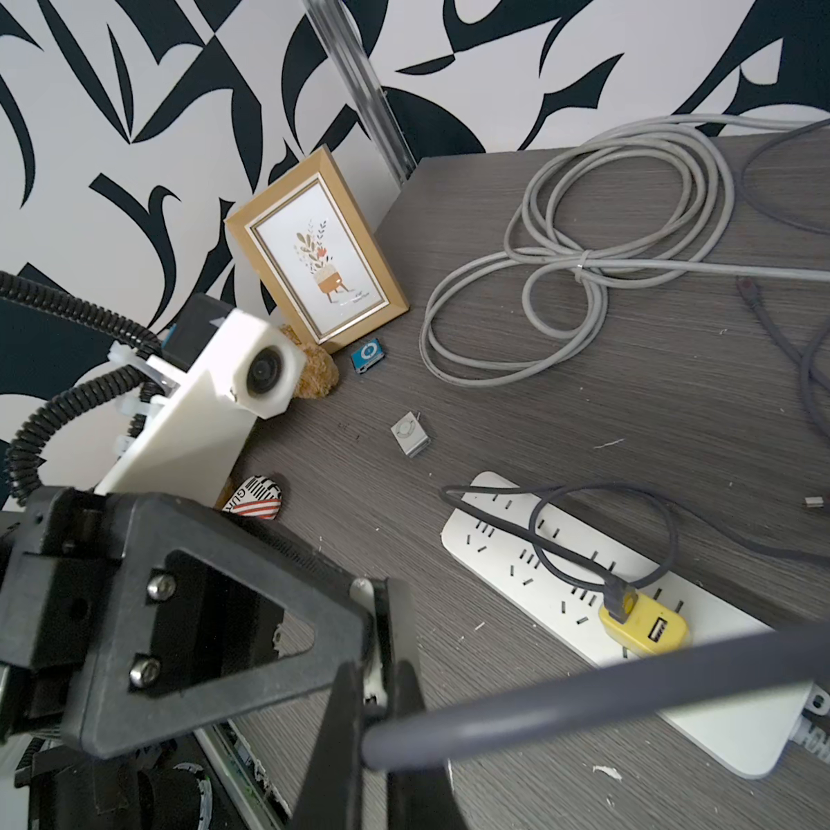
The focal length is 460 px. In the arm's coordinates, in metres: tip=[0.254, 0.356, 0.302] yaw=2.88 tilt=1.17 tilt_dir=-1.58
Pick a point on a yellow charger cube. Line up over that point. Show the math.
Yellow charger cube: pixel (644, 627)
Spot straight below the gripper: (382, 684)
Gap right in the picture ≈ 0.039 m
Gap up in the picture ≈ 0.051 m
Picture right, in the arm's axes = (cos(yaw), sin(yaw)) = (cos(2.88), sin(2.88)) = (-0.966, 0.259)
Picture up, in the arm's axes = (-sin(yaw), cos(yaw)) = (-0.259, -0.966)
Move = gap right × picture right + gap up × picture up = 0.039 × (-0.966, 0.259) + 0.051 × (-0.259, -0.966) = (-0.051, -0.039) m
Goal = tip + move = (0.254, 0.356) + (-0.051, -0.039) = (0.203, 0.317) m
Length of the move = √((-0.051)² + (-0.039)²) = 0.064 m
Lined up before the move (within 0.02 m)? 0.064 ≥ 0.02, so no
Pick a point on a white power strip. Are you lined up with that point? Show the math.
White power strip: pixel (502, 548)
Spot straight below the gripper: (382, 684)
Gap right in the picture ≈ -0.043 m (as if seen from straight overhead; perspective puts the point's pixel right of the landing spot)
Gap up in the picture ≈ 0.123 m
Picture right, in the arm's axes = (cos(yaw), sin(yaw)) = (cos(2.88), sin(2.88)) = (-0.966, 0.259)
Picture up, in the arm's axes = (-sin(yaw), cos(yaw)) = (-0.259, -0.966)
Move = gap right × picture right + gap up × picture up = -0.043 × (-0.966, 0.259) + 0.123 × (-0.259, -0.966) = (0.010, -0.130) m
Goal = tip + move = (0.254, 0.356) + (0.010, -0.130) = (0.264, 0.226) m
Length of the move = √(0.010² + (-0.130)²) = 0.130 m
Lined up (within 0.02 m)? 0.130 ≥ 0.02, so no
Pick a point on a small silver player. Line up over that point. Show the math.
Small silver player: pixel (409, 434)
Spot straight below the gripper: (382, 684)
Gap right in the picture ≈ -0.126 m (as if seen from straight overhead; perspective puts the point's pixel right of the landing spot)
Gap up in the picture ≈ 0.258 m
Picture right, in the arm's axes = (cos(yaw), sin(yaw)) = (cos(2.88), sin(2.88)) = (-0.966, 0.259)
Picture up, in the arm's axes = (-sin(yaw), cos(yaw)) = (-0.259, -0.966)
Move = gap right × picture right + gap up × picture up = -0.126 × (-0.966, 0.259) + 0.258 × (-0.259, -0.966) = (0.055, -0.282) m
Goal = tip + move = (0.254, 0.356) + (0.055, -0.282) = (0.309, 0.074) m
Length of the move = √(0.055² + (-0.282)²) = 0.287 m
Lined up before the move (within 0.02 m)? 0.287 ≥ 0.02, so no
